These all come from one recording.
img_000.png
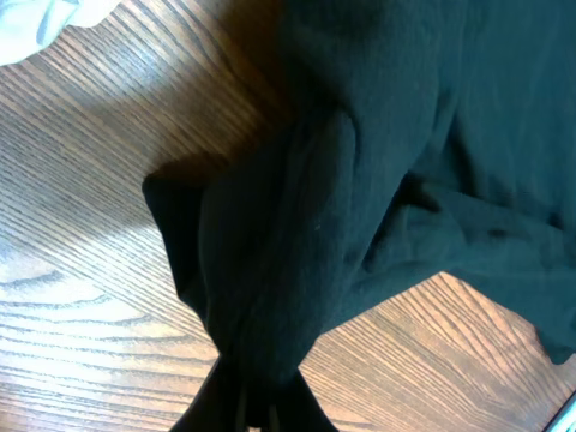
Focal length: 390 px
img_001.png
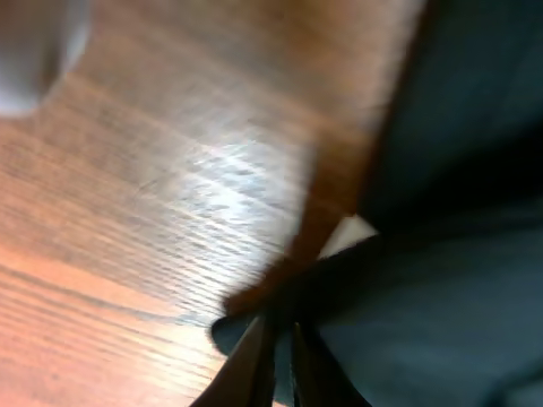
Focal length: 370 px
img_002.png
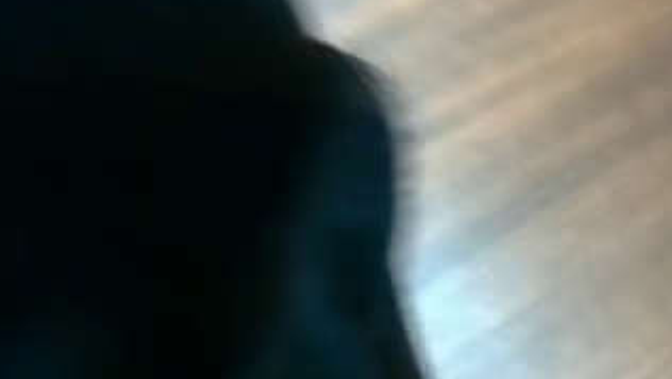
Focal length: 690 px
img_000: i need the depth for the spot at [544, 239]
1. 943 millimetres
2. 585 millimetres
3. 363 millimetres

3.

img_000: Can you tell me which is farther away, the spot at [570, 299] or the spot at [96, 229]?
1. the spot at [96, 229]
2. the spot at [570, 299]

2.

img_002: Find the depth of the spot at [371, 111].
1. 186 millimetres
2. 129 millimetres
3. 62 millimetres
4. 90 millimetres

1.

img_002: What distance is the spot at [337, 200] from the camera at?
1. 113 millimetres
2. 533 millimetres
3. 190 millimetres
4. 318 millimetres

3.

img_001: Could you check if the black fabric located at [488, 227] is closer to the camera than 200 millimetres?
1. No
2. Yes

2.

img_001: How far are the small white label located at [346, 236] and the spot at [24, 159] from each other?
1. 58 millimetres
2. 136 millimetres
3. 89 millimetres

3.

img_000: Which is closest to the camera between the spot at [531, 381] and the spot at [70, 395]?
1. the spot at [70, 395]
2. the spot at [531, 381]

1.

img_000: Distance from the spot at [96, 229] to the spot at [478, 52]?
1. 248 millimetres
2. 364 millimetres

1.

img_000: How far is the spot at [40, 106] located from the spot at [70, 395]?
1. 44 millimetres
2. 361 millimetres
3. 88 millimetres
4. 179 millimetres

4.

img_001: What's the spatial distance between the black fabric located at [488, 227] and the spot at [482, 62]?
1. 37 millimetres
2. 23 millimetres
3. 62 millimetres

1.

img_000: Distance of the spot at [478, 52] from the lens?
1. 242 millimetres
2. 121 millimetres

1.

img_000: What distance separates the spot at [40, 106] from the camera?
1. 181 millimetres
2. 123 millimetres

1.

